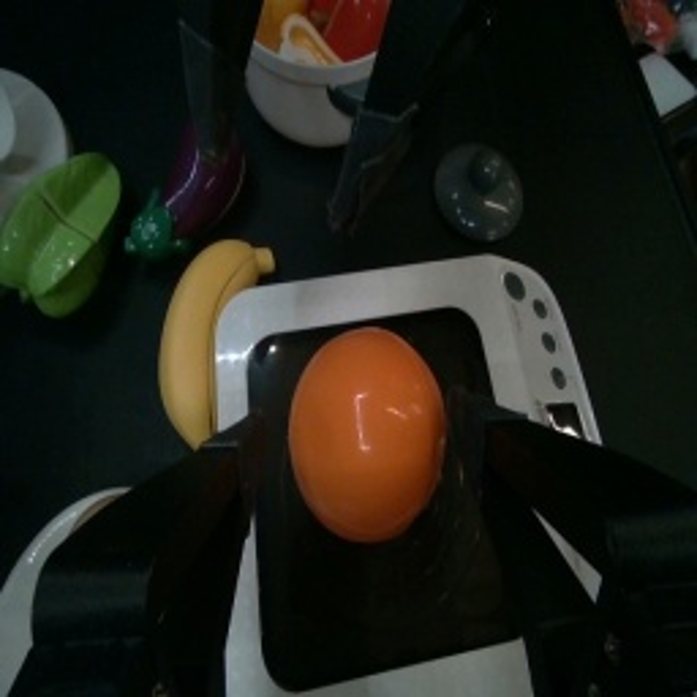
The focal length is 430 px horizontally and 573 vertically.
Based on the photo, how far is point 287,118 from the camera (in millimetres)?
230

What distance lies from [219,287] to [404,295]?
0.279 feet

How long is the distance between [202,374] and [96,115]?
0.15 m

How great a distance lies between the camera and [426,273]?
0.19 meters

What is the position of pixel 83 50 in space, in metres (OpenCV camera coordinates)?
(-0.164, -0.140, 0.261)

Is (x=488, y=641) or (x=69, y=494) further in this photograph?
(x=69, y=494)

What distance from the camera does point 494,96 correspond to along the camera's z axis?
0.27 m

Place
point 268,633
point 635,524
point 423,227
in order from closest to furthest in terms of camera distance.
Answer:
point 635,524 < point 268,633 < point 423,227

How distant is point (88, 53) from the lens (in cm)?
26.1

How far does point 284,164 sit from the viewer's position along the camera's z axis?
9.66 inches

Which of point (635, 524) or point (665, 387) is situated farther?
point (665, 387)

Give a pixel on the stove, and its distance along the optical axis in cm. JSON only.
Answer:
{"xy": [518, 330], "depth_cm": 19.2}

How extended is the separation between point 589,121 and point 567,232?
0.07 meters

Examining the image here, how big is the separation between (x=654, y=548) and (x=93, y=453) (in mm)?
213

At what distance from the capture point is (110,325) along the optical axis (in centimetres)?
21.5

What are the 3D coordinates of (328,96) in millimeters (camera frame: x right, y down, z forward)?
(-11, -96, 213)

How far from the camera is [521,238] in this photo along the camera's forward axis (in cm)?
24.1

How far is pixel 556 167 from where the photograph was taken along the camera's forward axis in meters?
0.26
